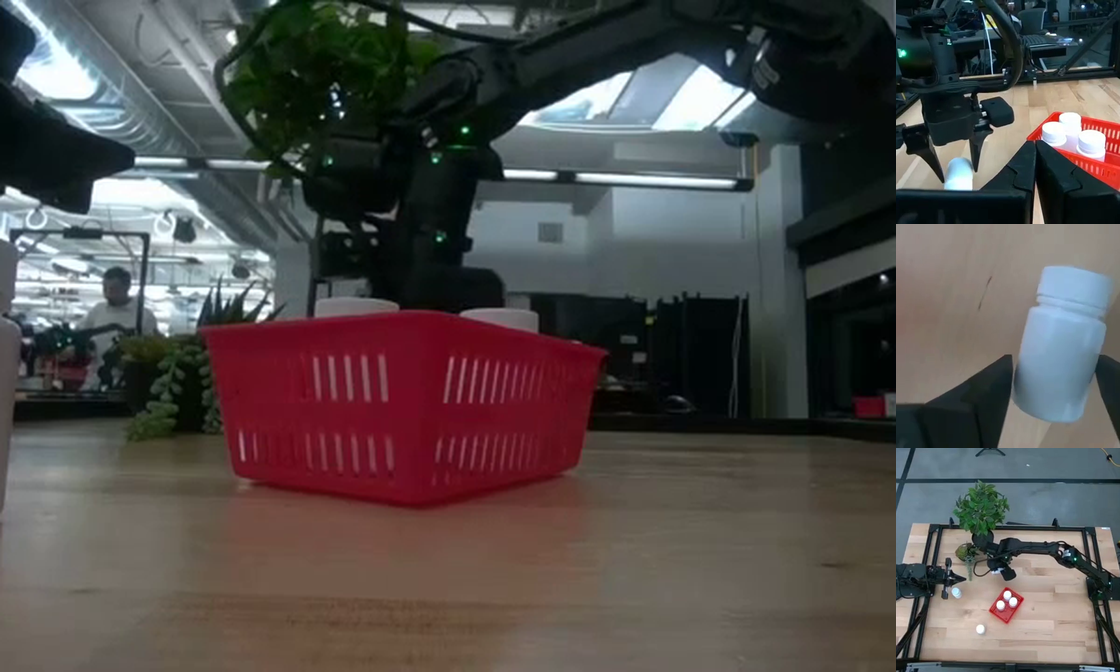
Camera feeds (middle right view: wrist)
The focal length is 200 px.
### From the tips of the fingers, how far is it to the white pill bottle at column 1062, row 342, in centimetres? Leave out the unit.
2.8

